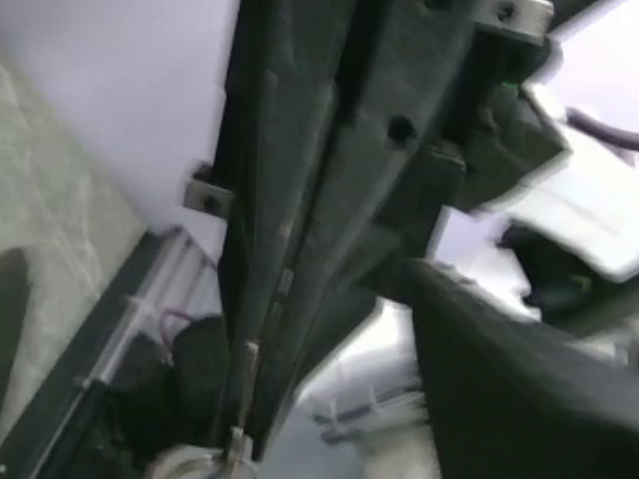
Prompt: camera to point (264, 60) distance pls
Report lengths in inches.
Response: Roughly 6.8 in

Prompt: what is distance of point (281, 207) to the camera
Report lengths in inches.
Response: Roughly 6.6 in

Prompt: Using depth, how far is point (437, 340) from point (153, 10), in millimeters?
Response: Roughly 668 mm

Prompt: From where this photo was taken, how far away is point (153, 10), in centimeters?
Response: Roughly 71.1 cm

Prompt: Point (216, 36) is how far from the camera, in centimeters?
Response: Roughly 72.0 cm

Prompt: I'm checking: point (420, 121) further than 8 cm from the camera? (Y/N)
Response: Y

